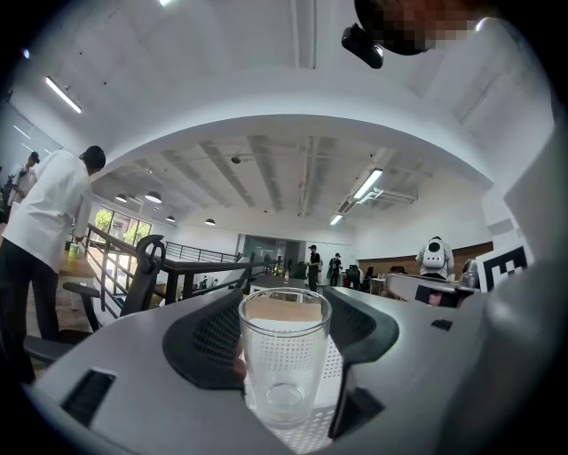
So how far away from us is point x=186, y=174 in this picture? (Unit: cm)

402.8

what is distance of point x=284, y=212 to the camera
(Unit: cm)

651.2

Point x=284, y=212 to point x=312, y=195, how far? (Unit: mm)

2093

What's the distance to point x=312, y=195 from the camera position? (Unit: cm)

474.7

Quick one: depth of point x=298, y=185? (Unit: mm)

4423

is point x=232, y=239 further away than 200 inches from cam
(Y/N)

Y.

